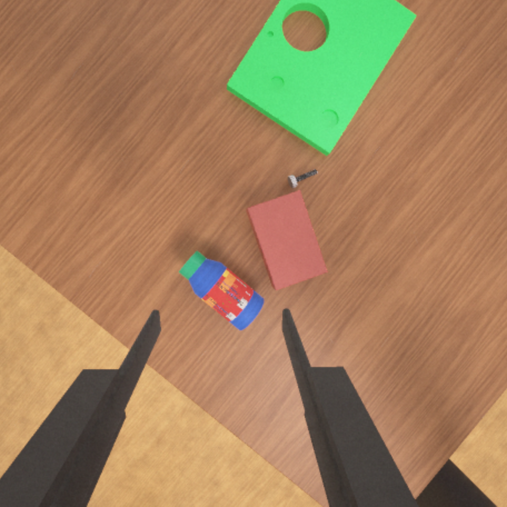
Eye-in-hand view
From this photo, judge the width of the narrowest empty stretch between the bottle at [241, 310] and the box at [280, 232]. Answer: About 15 millimeters.
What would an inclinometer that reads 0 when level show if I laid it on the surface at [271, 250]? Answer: About 0 degrees.
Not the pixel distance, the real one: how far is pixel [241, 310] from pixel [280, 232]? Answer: About 91 millimeters.
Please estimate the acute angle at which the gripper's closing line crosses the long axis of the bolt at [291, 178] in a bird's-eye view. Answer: About 23 degrees.
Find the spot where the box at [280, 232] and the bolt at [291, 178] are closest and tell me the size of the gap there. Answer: About 5 millimeters.
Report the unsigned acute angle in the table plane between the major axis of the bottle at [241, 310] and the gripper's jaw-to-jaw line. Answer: About 41 degrees.
